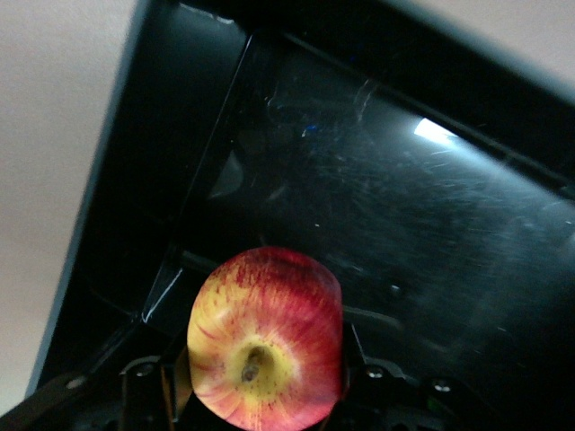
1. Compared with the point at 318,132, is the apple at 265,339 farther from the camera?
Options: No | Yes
No
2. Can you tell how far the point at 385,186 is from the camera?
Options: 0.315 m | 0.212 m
0.212 m
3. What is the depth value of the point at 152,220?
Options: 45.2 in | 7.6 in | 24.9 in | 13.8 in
7.6 in
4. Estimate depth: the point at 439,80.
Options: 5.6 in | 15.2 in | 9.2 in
5.6 in
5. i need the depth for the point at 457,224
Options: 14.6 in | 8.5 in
8.5 in
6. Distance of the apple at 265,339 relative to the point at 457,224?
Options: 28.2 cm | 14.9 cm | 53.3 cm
14.9 cm
